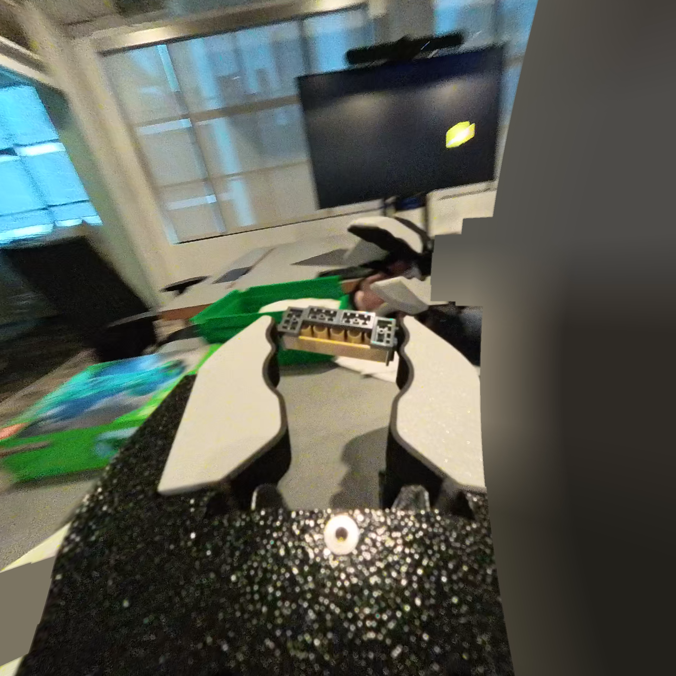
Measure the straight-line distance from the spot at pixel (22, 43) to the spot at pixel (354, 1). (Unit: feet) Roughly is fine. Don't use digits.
eleven feet
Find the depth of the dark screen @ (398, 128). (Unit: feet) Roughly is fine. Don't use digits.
eight feet
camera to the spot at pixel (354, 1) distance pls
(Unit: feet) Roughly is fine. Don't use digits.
ten feet
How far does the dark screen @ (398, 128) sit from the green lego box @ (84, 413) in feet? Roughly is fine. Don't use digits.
nine feet
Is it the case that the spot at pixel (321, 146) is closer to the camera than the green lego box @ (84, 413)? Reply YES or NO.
NO
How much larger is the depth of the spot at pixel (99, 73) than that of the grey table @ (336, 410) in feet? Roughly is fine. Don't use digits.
nine feet
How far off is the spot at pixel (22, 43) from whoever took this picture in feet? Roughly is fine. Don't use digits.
nine feet
